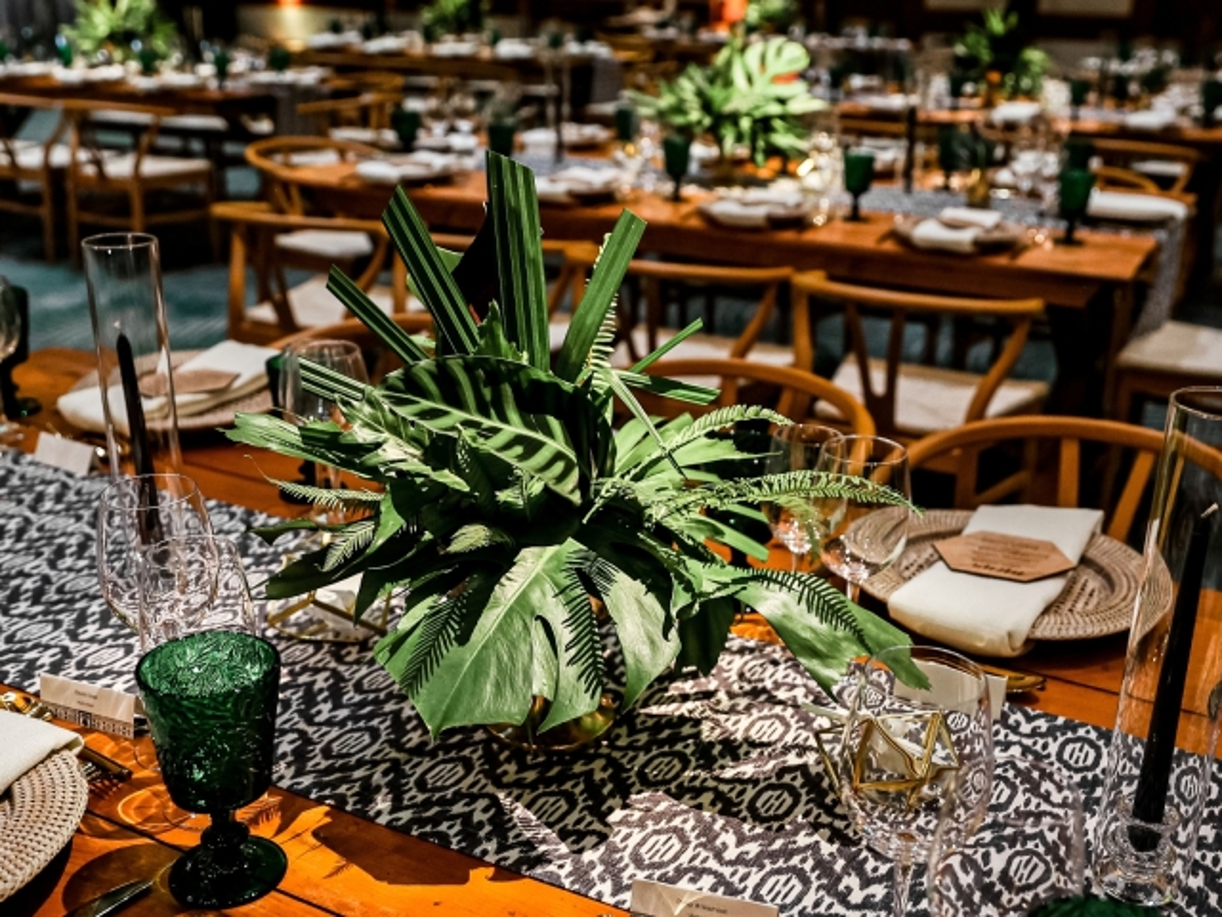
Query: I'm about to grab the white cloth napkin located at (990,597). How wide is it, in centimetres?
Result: It's about 13.7 cm across.
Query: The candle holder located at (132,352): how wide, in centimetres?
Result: My estimate is 8.0 cm.
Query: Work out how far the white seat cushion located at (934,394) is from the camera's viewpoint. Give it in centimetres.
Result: It's about 357.7 cm away.
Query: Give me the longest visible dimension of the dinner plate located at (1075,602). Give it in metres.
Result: Roughly 0.292 m at its longest.
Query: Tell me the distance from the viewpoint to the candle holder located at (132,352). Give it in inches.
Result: 85.7 in.
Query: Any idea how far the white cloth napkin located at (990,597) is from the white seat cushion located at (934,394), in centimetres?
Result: Straight line: 159.8 cm.
